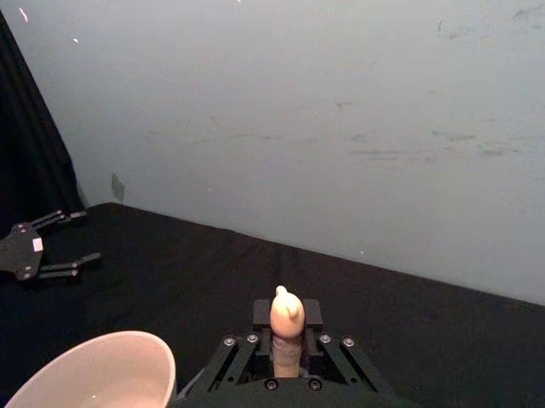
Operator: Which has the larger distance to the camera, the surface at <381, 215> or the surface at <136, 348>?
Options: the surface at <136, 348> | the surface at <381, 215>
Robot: the surface at <381, 215>
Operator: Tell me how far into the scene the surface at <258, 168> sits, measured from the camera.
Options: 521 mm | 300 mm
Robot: 521 mm
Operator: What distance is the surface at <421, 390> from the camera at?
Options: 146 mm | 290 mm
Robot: 290 mm
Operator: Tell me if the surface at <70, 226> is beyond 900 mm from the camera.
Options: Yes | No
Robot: No
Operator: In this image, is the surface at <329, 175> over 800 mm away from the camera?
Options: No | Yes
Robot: No
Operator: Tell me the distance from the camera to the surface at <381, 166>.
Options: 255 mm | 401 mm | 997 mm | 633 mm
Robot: 401 mm
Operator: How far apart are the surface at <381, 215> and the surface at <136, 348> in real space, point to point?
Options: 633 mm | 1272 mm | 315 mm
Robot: 315 mm
